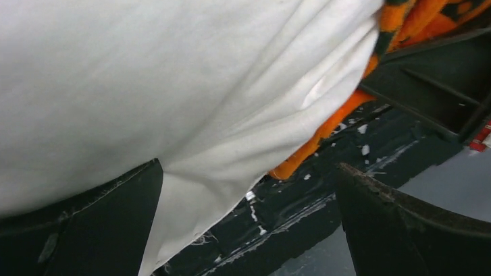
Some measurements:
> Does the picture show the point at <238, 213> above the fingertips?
No.
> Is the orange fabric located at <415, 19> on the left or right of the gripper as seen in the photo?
It's right for the orange fabric located at <415, 19>.
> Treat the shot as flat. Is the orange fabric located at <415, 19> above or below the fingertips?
The orange fabric located at <415, 19> appears above the fingertips in the shot.
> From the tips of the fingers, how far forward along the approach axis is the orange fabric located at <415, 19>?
5.6 centimeters ahead.
